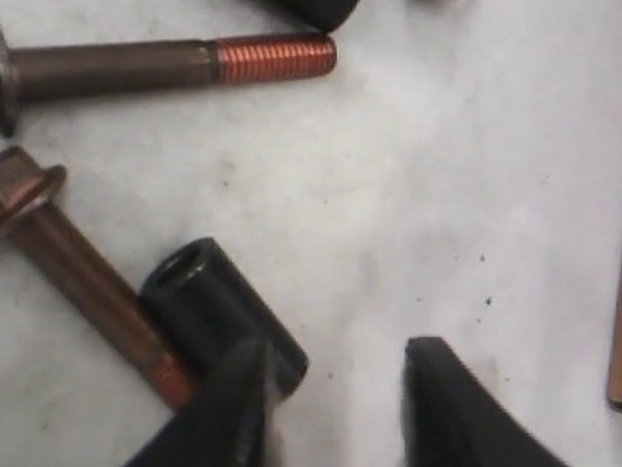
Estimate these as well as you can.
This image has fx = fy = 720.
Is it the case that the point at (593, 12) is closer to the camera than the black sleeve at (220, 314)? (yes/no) No.
